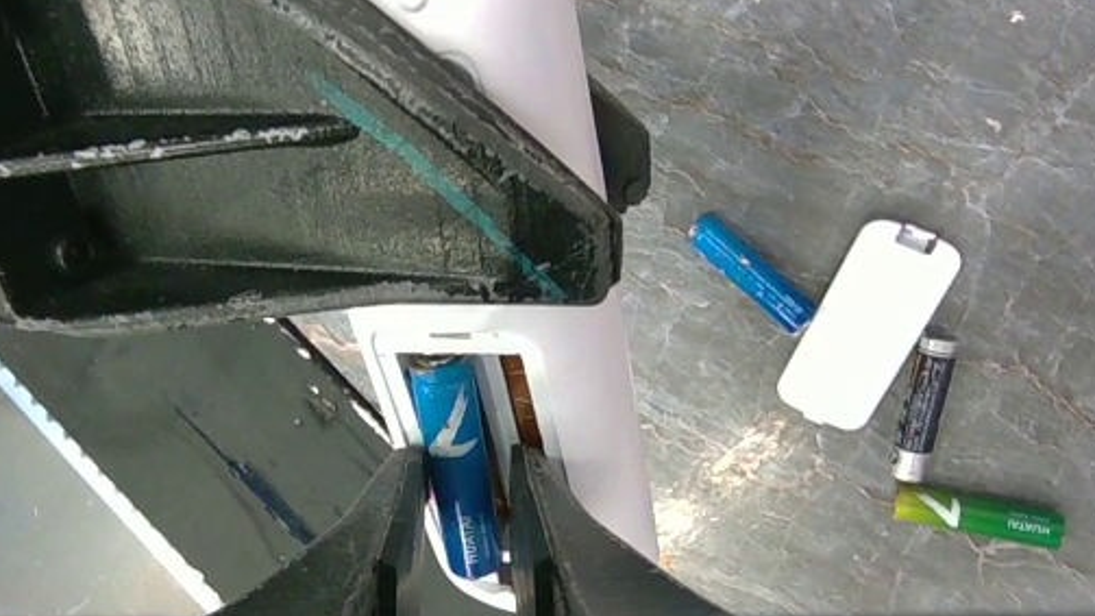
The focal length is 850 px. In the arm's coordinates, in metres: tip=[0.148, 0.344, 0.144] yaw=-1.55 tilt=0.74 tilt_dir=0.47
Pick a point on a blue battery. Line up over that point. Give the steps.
Blue battery: at (445, 386)
Where the gripper would land: (464, 464)
Gap right in the image ≈ 0.001 m
Gap up in the image ≈ 0.018 m
Image right, in the arm's axes = (cos(yaw), sin(yaw)) = (cos(-1.55), sin(-1.55)) = (0.021, -1.000)
Image up, in the arm's axes = (-sin(yaw), cos(yaw)) = (1.000, 0.021)
Move = gap right * image right + gap up * image up = 0.001 * (0.021, -1.000) + 0.018 * (1.000, 0.021) = (0.018, -0.001) m
Goal = tip + move = (0.148, 0.344) + (0.018, -0.001) = (0.166, 0.343) m
Distance to move = sqrt(0.018^2 + (-0.001)^2) = 0.018 m
Lined up before moving (within 0.02 m)? 0.018 < 0.02, so yes
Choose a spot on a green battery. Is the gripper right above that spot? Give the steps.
Green battery: at (928, 506)
Where the gripper would land: (464, 464)
Gap right in the image ≈ 0.092 m
Gap up in the image ≈ -0.044 m
Image right, in the arm's axes = (cos(yaw), sin(yaw)) = (cos(-1.55), sin(-1.55)) = (0.021, -1.000)
Image up, in the arm's axes = (-sin(yaw), cos(yaw)) = (1.000, 0.021)
Move = gap right * image right + gap up * image up = 0.092 * (0.021, -1.000) + (-0.044) * (1.000, 0.021) = (-0.042, -0.093) m
Goal = tip + move = (0.148, 0.344) + (-0.042, -0.093) = (0.106, 0.251) m
Distance to move = sqrt((-0.042)^2 + (-0.093)^2) = 0.102 m
Lined up (within 0.02 m)? 0.102 >= 0.02, so no
